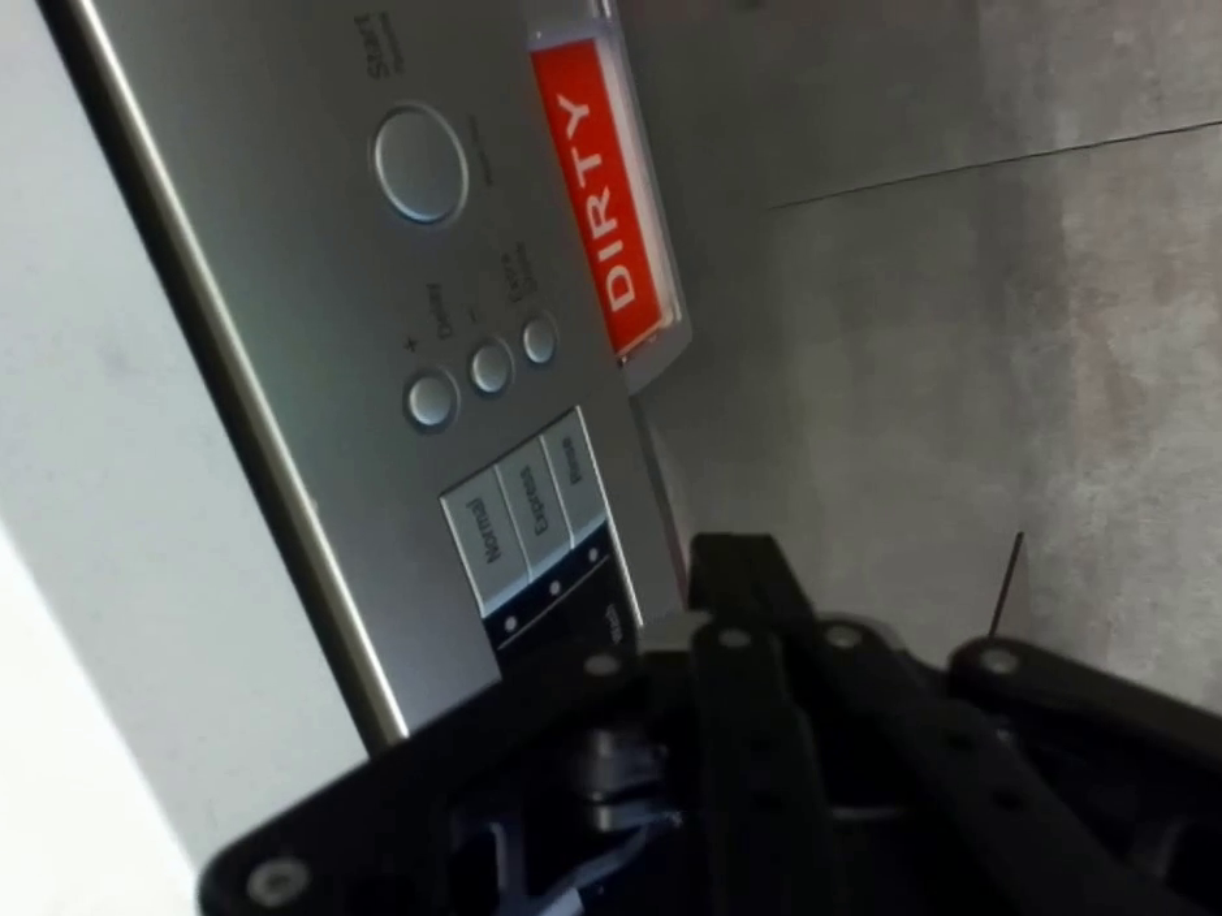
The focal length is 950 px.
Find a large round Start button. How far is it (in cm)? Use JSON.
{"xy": [420, 164], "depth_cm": 18.1}
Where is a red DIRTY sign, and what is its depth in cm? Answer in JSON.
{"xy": [605, 197], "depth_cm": 24.5}
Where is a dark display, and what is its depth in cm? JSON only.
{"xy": [575, 605], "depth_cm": 22.2}
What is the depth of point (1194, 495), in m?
0.861
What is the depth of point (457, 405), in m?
0.190
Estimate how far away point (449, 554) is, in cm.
19.1
